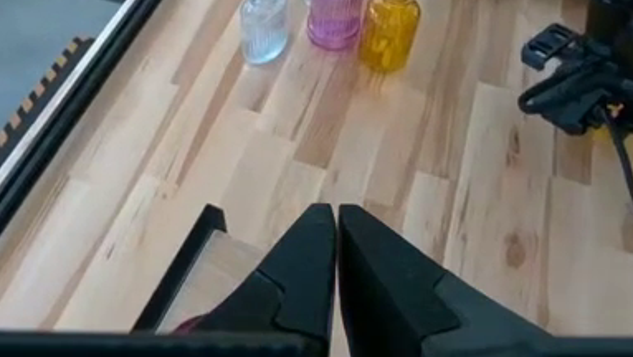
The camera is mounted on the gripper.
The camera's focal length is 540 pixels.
### distance from camera to the surface at (255,25)?
[1] 905 mm
[2] 585 mm
2

### How far away does the surface at (53,247) sit from the point where this was shot?
[1] 348 mm
[2] 723 mm
[3] 501 mm
3

### Please estimate how far the surface at (53,247) lies from the surface at (199,83).
[1] 234 mm
[2] 433 mm
1

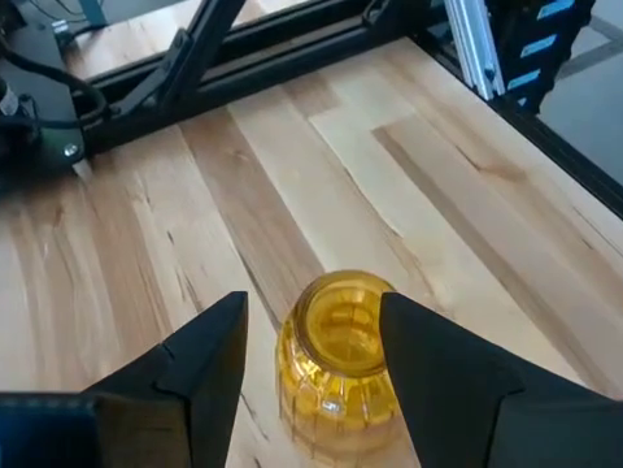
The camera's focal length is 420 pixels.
### distance from camera to the surface at (303,21)?
[1] 183 mm
[2] 844 mm
[3] 393 mm
[4] 1812 mm
3

### How far away does the surface at (404,141) sit from the point where this was shot?
[1] 324 mm
[2] 183 mm
1

### Please estimate how far the surface at (303,21) lies from the surface at (621,44).
[1] 2622 mm
[2] 1855 mm
2

